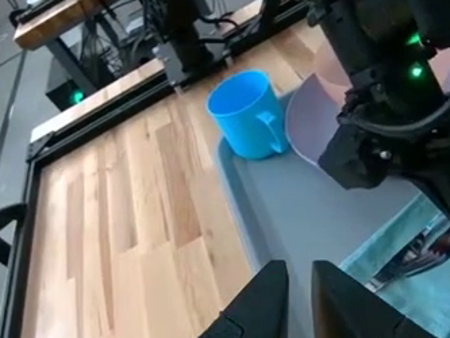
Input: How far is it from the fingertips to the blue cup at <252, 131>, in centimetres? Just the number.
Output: 44.9
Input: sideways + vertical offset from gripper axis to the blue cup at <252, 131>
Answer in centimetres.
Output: 2.8 left, 4.1 down
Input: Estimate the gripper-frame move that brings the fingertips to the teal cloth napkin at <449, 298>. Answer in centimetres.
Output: 14.4 right, 14.2 down, 22.4 forward
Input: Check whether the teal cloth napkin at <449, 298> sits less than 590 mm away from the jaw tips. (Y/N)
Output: Y
